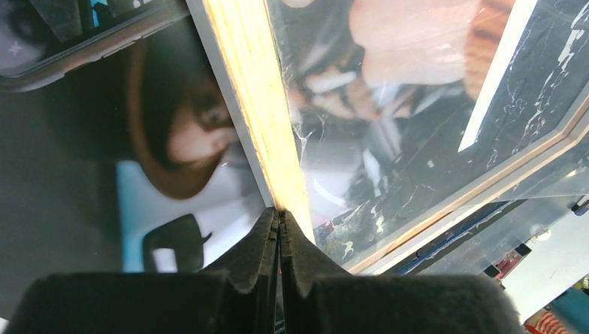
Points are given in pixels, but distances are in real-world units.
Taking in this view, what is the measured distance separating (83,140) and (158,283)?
8.8 centimetres

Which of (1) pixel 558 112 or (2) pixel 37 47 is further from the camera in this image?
(1) pixel 558 112

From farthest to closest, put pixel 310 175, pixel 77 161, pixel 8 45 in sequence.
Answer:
1. pixel 310 175
2. pixel 77 161
3. pixel 8 45

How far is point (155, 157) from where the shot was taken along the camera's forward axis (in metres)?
0.117

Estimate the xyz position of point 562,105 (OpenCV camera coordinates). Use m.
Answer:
(0.248, -0.057, 0.308)

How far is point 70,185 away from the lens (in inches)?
4.19

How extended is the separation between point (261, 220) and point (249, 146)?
0.032 m

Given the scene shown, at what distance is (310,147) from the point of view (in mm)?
158

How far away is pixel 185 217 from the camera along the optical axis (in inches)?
5.70

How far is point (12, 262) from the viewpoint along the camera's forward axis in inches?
4.42

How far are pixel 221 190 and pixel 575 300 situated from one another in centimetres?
282.6

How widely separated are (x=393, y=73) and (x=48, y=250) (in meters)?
0.162

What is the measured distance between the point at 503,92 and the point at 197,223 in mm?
219

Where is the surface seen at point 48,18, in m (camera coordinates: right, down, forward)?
(-0.060, -0.036, 0.076)

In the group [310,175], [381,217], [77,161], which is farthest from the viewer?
[381,217]

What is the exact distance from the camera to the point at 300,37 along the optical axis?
116 millimetres

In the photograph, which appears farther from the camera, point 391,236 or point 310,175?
point 391,236

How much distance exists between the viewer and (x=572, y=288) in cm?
216.3

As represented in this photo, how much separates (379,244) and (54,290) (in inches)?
11.49

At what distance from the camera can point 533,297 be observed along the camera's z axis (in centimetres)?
166.1

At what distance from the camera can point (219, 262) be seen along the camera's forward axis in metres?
0.083

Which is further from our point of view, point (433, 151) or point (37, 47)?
point (433, 151)

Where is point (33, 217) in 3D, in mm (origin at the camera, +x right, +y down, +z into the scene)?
(-89, 17, 106)
